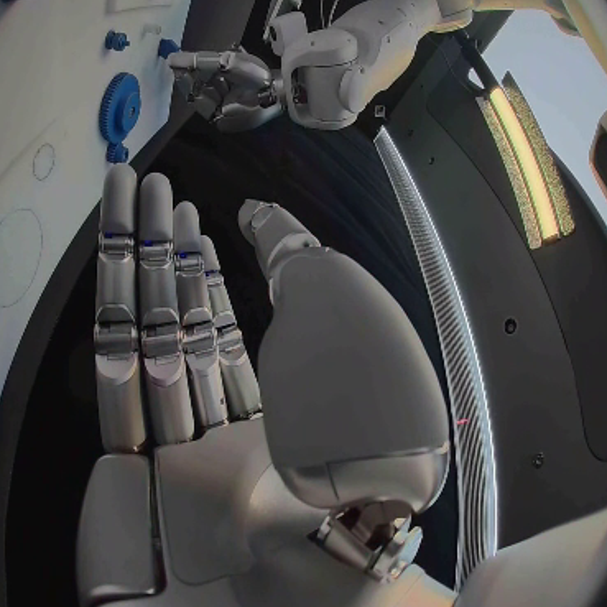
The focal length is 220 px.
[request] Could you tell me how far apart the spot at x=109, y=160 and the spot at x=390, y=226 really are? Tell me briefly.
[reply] It comes to 5 ft.
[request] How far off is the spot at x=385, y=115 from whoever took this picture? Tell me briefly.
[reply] The depth is 7 ft.
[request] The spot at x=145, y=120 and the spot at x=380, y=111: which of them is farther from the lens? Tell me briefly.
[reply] I'd go with the spot at x=380, y=111.
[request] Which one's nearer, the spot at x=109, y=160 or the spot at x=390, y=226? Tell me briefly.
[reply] The spot at x=109, y=160 is the nearer one.
